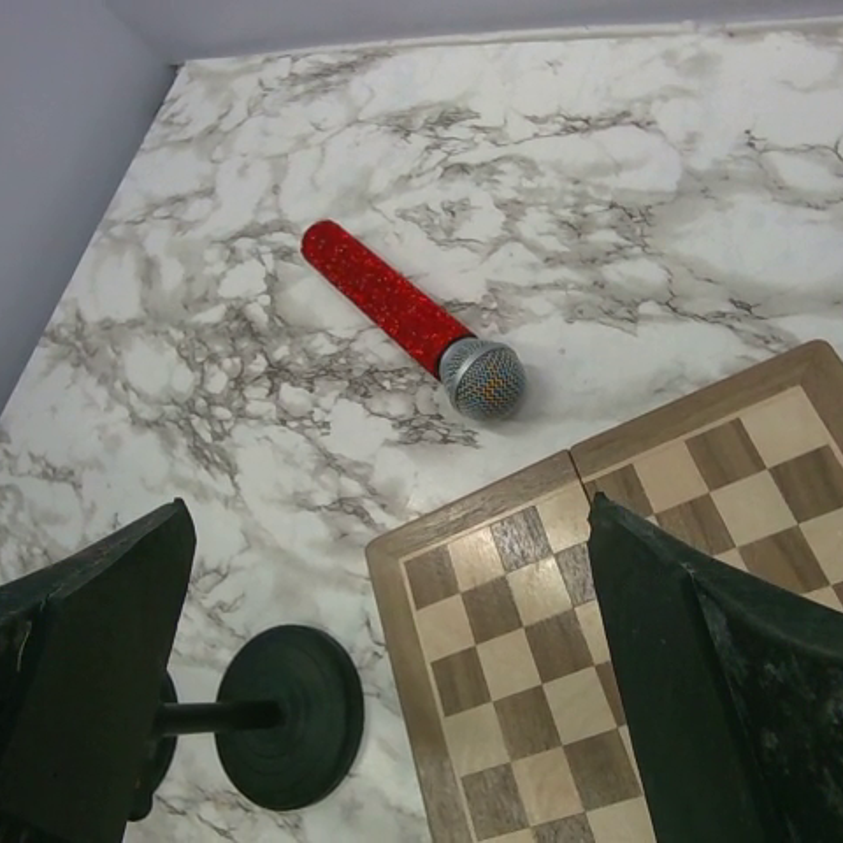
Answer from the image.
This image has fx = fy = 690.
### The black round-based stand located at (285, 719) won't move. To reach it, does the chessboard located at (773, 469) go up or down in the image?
Down.

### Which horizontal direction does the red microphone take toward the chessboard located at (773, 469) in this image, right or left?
Right.

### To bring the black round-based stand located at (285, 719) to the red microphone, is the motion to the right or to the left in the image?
Right.

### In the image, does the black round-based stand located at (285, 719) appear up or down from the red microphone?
Down.

